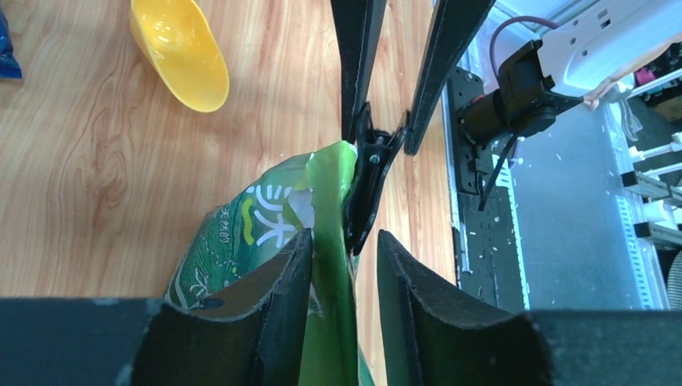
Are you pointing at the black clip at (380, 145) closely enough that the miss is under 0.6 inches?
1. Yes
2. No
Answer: 2
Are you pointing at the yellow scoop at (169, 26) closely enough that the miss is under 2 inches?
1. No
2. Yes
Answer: 1
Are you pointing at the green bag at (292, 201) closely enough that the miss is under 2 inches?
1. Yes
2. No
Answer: 1
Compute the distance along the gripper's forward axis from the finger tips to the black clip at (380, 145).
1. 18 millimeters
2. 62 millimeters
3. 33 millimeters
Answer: 3
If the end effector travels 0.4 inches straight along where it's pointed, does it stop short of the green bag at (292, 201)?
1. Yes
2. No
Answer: 1
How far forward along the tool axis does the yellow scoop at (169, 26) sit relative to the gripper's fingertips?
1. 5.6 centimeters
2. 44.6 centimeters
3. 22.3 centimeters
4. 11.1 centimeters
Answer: 3
